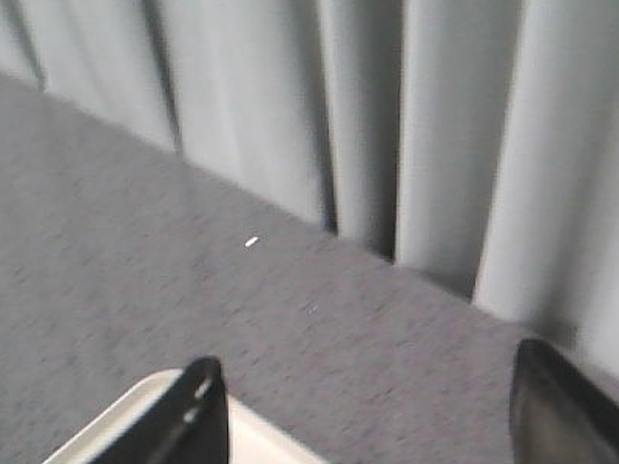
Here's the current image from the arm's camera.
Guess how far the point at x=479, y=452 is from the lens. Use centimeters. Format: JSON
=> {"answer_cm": 55.0}
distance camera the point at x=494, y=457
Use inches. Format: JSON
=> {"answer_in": 21.5}
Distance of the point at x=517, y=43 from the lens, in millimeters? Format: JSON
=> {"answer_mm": 521}
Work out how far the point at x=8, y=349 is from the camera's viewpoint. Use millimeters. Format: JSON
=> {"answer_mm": 636}
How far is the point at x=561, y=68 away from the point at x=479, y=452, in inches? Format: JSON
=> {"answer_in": 10.9}
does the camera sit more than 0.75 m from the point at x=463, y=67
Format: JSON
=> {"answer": false}
